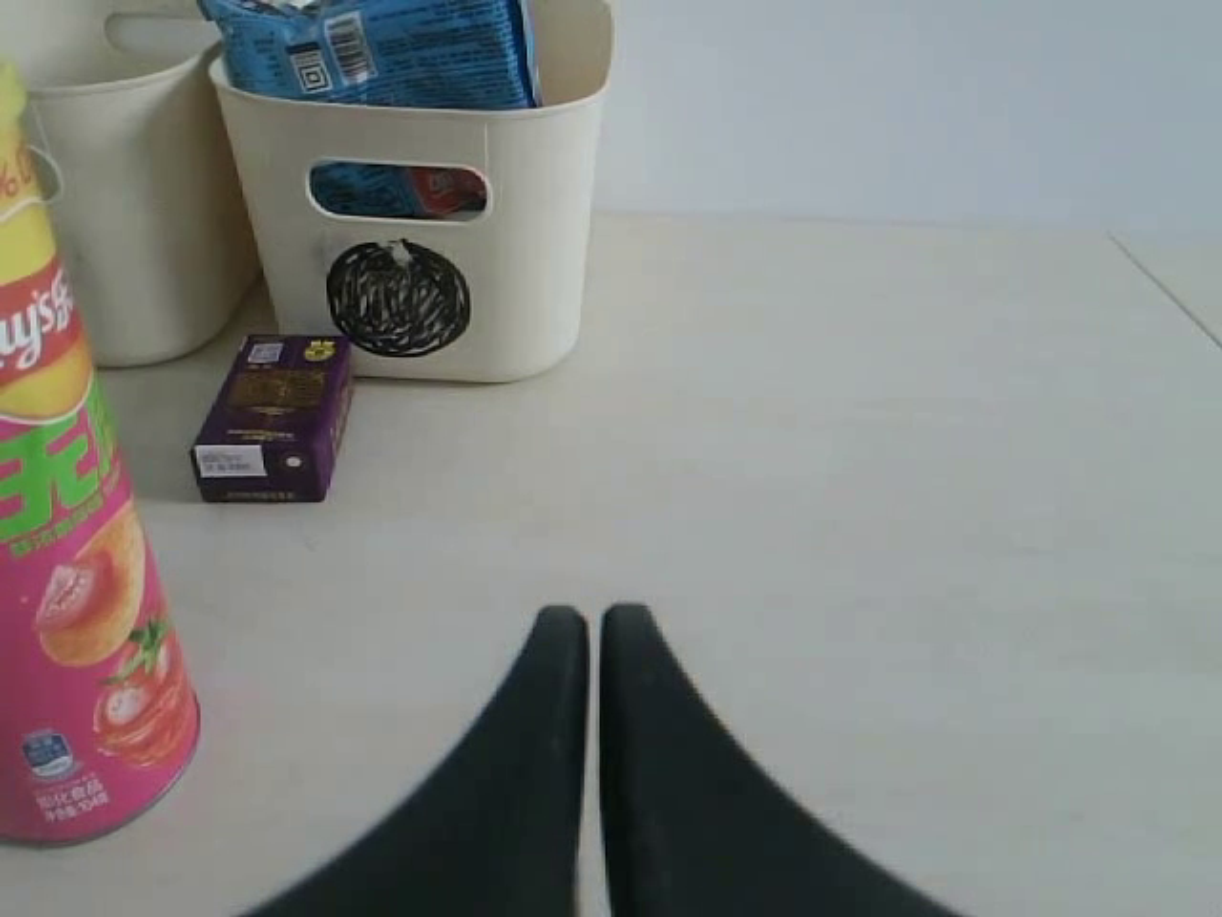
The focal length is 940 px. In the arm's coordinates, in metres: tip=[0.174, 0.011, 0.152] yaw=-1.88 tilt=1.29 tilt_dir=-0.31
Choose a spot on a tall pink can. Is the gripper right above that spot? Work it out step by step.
Tall pink can: pixel (67, 554)
Going straight down, the gripper lands: below the image
Offset right in the image ~ -0.124 m
Offset up in the image ~ 0.085 m
Image right, in the arm's axes = (cos(yaw), sin(yaw)) = (cos(-1.88), sin(-1.88)) = (-0.304, -0.953)
Image up, in the arm's axes = (-sin(yaw), cos(yaw)) = (0.953, -0.304)
Move = offset right * image right + offset up * image up = -0.124 * (-0.304, -0.953) + 0.085 * (0.953, -0.304) = (0.119, 0.092) m
Goal = tip + move = (0.174, 0.011) + (0.119, 0.092) = (0.293, 0.103) m
Length of the move = sqrt(0.119**2 + 0.092**2) = 0.150 m
Lined up (within 0.02 m)? 0.150 >= 0.02, so no
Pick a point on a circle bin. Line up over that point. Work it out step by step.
Circle bin: pixel (545, 230)
Going straight down, the gripper lands: below the image
Offset right in the image ~ -0.023 m
Offset up in the image ~ 0.318 m
Image right, in the arm's axes = (cos(yaw), sin(yaw)) = (cos(-1.88), sin(-1.88)) = (-0.304, -0.953)
Image up, in the arm's axes = (-sin(yaw), cos(yaw)) = (0.953, -0.304)
Move = offset right * image right + offset up * image up = -0.023 * (-0.304, -0.953) + 0.318 * (0.953, -0.304) = (0.310, -0.075) m
Goal = tip + move = (0.174, 0.011) + (0.310, -0.075) = (0.484, -0.064) m
Length of the move = sqrt(0.310**2 + (-0.075)**2) = 0.319 m
Lined up already (within 0.02 m)? 0.319 >= 0.02, so no
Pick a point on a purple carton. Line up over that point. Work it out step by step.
Purple carton: pixel (277, 419)
Going straight down, the gripper lands: below the image
Offset right in the image ~ -0.132 m
Offset up in the image ~ 0.242 m
Image right, in the arm's axes = (cos(yaw), sin(yaw)) = (cos(-1.88), sin(-1.88)) = (-0.304, -0.953)
Image up, in the arm's axes = (-sin(yaw), cos(yaw)) = (0.953, -0.304)
Move = offset right * image right + offset up * image up = -0.132 * (-0.304, -0.953) + 0.242 * (0.953, -0.304) = (0.271, 0.052) m
Goal = tip + move = (0.174, 0.011) + (0.271, 0.052) = (0.445, 0.063) m
Length of the move = sqrt(0.271**2 + 0.052**2) = 0.276 m
Lined up already (within 0.02 m)? 0.276 >= 0.02, so no
